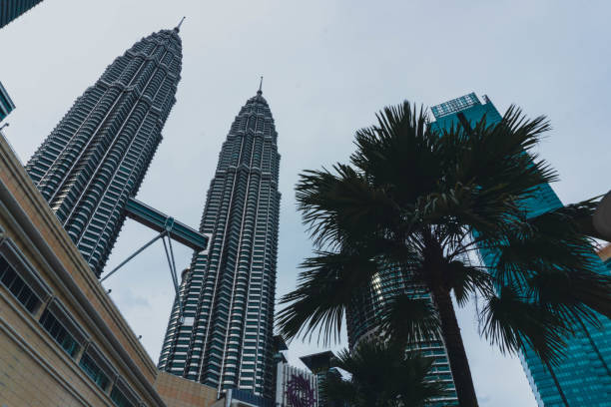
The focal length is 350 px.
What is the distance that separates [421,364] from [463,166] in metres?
9.20

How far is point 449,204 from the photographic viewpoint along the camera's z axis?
4.64 meters

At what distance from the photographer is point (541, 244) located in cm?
499

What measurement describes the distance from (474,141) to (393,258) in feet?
7.13

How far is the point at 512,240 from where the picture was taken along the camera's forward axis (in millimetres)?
5336

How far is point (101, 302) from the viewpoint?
1252cm

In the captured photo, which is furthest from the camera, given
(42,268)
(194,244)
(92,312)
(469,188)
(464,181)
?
(194,244)

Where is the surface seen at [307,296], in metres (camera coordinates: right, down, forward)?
(0.04, 1.49, 5.60)

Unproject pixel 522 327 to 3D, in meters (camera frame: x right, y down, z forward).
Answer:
(3.26, 1.86, 5.27)

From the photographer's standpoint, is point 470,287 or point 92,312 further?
point 92,312

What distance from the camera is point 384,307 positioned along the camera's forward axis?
6117 millimetres

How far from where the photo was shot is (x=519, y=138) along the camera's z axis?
5.17 m

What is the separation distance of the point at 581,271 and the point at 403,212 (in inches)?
96.0

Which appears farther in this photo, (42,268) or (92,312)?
(92,312)

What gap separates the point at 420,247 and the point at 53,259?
9.79m

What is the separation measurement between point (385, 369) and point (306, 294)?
7.71m

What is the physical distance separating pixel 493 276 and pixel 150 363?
16596mm

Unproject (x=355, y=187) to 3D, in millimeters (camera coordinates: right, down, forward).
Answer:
(731, -239, 5098)

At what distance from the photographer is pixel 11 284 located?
8.65m

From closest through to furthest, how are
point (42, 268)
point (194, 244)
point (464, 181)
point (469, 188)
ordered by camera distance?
1. point (469, 188)
2. point (464, 181)
3. point (42, 268)
4. point (194, 244)

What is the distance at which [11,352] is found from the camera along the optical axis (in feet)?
27.8

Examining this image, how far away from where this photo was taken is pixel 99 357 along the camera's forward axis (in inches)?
489
